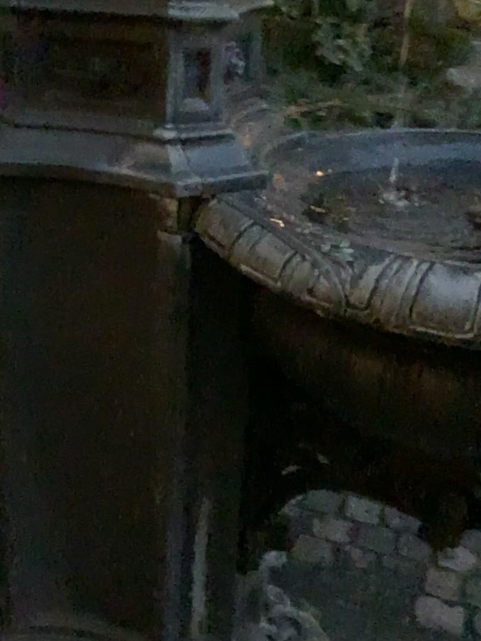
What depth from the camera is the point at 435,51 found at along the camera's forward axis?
9.14ft

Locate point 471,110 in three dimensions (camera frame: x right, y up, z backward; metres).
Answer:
(0.60, 0.54, -2.49)

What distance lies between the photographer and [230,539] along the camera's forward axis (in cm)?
124

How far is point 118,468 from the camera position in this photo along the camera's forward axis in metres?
1.14

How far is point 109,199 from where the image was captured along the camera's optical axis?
3.32 ft

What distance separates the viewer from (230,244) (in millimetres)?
903

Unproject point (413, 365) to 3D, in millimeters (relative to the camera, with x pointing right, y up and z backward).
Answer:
(160, -42, -881)

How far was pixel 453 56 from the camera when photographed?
2800 mm

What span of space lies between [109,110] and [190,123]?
88 mm

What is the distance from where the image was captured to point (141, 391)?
3.55 feet

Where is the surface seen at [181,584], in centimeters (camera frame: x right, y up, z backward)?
(-7, -33, -117)

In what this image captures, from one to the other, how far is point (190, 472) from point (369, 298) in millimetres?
406

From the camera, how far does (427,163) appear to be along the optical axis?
4.02ft

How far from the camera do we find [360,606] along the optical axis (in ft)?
6.40
